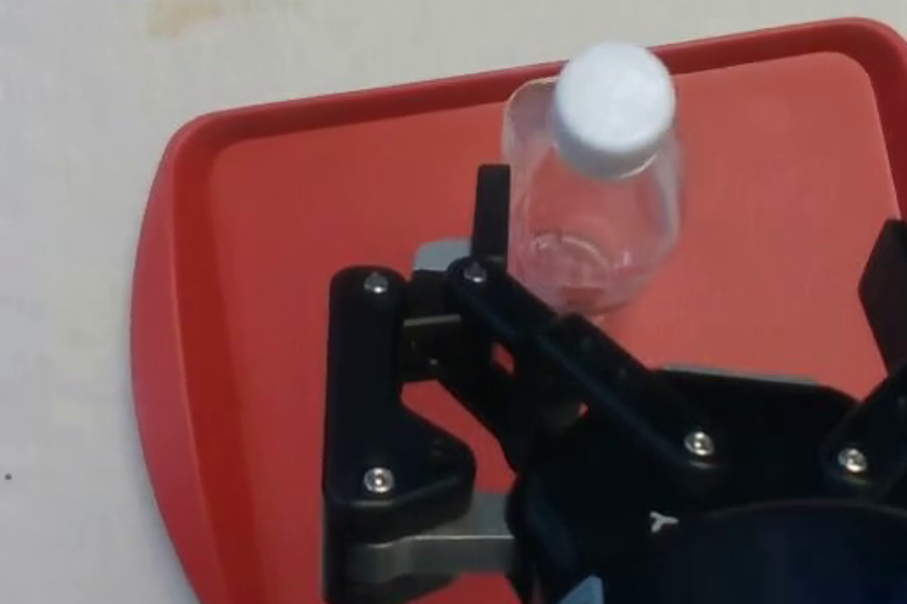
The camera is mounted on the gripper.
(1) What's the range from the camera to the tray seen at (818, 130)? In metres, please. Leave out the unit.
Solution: 0.518
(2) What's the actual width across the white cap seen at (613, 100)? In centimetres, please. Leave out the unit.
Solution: 3.2
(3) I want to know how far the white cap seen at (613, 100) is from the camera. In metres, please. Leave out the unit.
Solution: 0.277
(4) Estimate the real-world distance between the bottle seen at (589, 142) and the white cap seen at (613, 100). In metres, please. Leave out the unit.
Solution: 0.013
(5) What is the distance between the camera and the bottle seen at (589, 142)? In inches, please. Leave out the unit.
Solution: 10.9
